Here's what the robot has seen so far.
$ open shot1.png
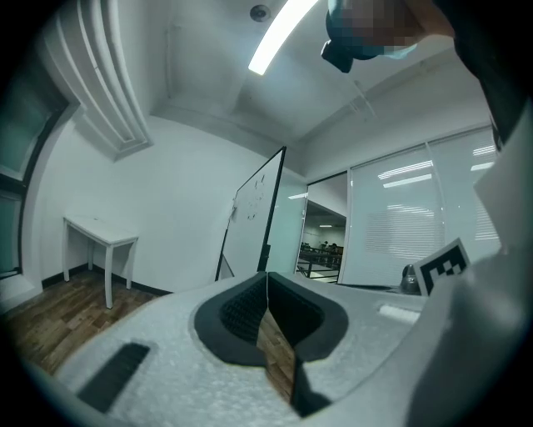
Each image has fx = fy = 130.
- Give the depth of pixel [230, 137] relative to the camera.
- approx. 6.7 ft
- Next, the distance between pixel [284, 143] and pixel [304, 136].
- approx. 1.9 ft
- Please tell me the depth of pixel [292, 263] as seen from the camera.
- approx. 7.1 ft
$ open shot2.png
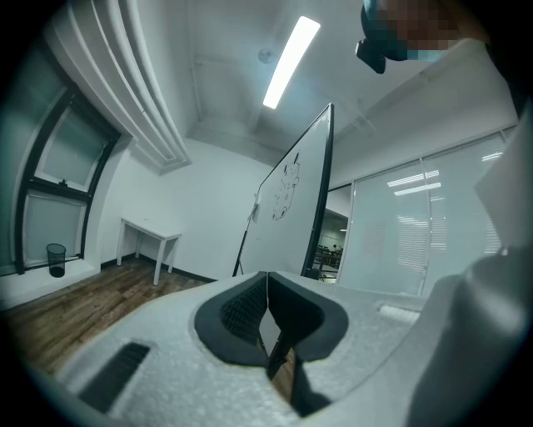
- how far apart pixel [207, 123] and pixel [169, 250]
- approx. 9.1 ft
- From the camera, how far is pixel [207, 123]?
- approx. 7.7 ft
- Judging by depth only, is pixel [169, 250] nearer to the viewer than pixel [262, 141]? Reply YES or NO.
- YES
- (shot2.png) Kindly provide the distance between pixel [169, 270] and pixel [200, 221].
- approx. 3.5 ft
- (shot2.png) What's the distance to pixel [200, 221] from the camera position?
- approx. 6.8 ft
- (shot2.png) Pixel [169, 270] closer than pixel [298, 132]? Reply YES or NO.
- YES
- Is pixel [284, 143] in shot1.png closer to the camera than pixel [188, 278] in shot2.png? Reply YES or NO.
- NO
